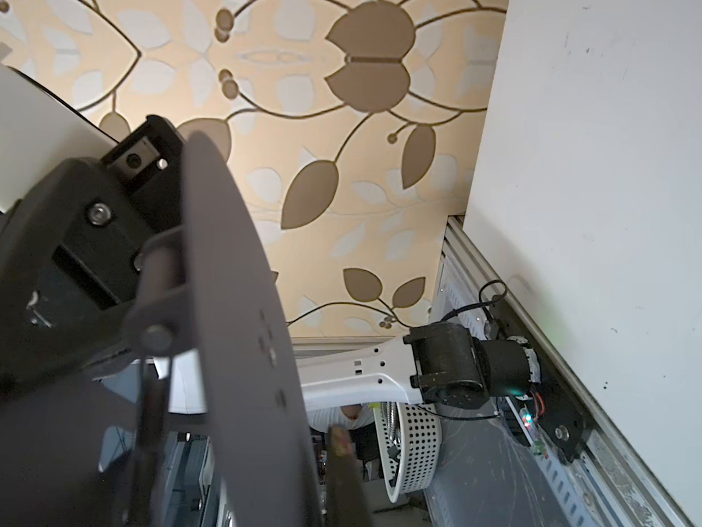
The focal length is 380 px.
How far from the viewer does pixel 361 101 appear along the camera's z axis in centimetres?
62.0

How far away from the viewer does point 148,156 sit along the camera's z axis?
0.154 m

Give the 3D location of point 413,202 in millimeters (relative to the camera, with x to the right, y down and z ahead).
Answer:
(115, -111, 727)

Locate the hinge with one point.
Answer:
(155, 337)

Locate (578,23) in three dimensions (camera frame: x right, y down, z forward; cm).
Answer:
(23.2, -23.0, 39.8)

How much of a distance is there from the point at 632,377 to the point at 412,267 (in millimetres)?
463

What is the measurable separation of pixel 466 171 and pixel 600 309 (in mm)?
368

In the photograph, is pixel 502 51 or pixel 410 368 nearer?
pixel 410 368

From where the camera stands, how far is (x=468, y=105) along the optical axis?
64.2 cm

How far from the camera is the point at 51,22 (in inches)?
19.91

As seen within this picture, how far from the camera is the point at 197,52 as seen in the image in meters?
0.553

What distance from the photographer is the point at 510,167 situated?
0.539 m

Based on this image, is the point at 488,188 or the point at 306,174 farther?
the point at 306,174

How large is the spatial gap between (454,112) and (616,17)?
0.301 metres

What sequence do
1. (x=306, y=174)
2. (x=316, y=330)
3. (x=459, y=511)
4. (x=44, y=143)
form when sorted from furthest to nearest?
(x=316, y=330) → (x=459, y=511) → (x=306, y=174) → (x=44, y=143)

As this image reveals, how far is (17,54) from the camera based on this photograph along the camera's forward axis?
1.712ft

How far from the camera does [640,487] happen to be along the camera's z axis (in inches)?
14.18

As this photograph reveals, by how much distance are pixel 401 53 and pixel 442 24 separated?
0.070 metres
